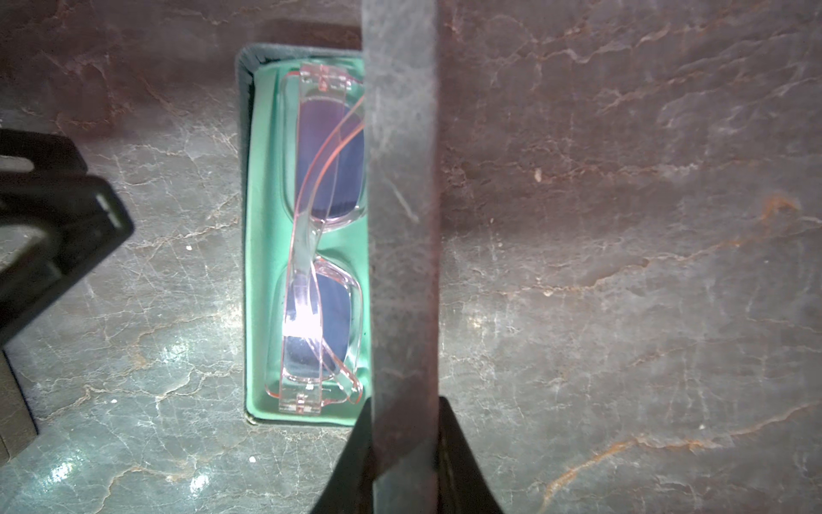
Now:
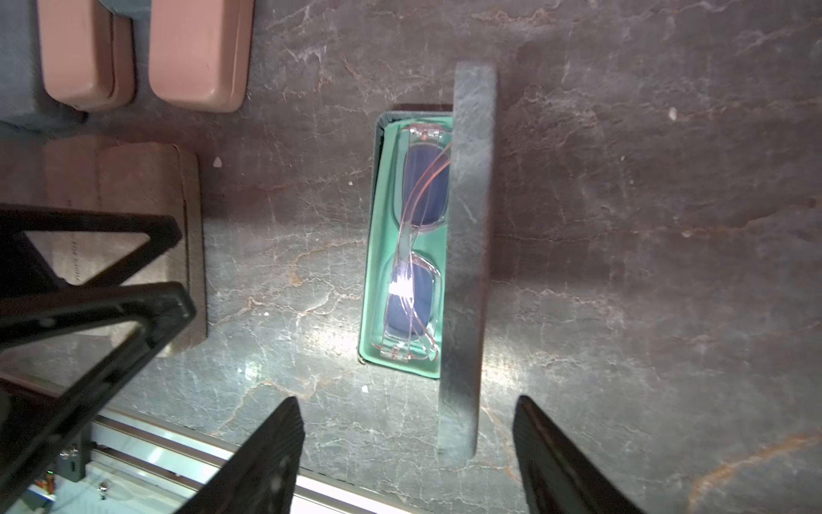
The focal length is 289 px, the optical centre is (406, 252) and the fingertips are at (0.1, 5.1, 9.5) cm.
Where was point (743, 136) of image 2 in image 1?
[597, 200]
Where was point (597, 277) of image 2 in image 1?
[471, 336]
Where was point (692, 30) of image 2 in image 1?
[557, 82]
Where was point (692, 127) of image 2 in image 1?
[555, 190]
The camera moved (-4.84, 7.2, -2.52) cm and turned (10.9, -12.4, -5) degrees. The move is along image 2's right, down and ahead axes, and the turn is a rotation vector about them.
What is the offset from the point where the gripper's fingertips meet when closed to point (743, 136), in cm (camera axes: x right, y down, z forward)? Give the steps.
Match in image 1: (597, 200)
Lens distortion: small
Without the rotation = (597, 200) rotated by (-10.9, 12.4, 5) degrees = (703, 274)
Shift in y = 274 − 136 = 138 px
Pixels from centre = 274 − 252 = 22 px
Depth = (focal length × move down − pixels from centre × move ahead) ÷ shift = (289 × 7.2 − 22 × (-2.52)) ÷ 138 = (2080.8 − (-55.44)) ÷ 138 = 2136.24 ÷ 138 = 15.5 cm
Right of the camera ≈ 18.2 cm
Down from the camera ≈ -5.8 cm
From the fingertips = (right, down, depth) − fingertips = (18.2, -5.8, 15.5) − (0.1, 5.1, 9.5) = (18.1, -10.9, 6.0) cm
If I closed now, would that point be between the fingertips? no
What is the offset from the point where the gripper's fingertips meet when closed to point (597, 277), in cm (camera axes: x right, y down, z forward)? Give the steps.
Match in image 1: (471, 336)
Lens distortion: small
Without the rotation = (471, 336) rotated by (-10.9, 12.4, 5) degrees = (538, 419)
Shift in y = 419 − 277 = 142 px
Pixels from centre = 419 − 252 = 167 px
Depth = (focal length × move down − pixels from centre × move ahead) ÷ shift = (289 × 7.2 − 167 × (-2.52)) ÷ 142 = (2080.8 − (-420.84)) ÷ 142 = 2501.64 ÷ 142 = 17.6 cm
Right of the camera = (x − centre x) × depth ÷ focal length = (597 − 406) × 17.6 ÷ 289 = 11.6 cm
Down from the camera = (y − centre y) × depth ÷ focal length = (277 − 252) × 17.6 ÷ 289 = 1.5 cm
From the fingertips = (right, down, depth) − fingertips = (11.6, 1.5, 17.6) − (0.1, 5.1, 9.5) = (11.5, -3.6, 8.1) cm
If I closed now, would that point be between the fingertips? no
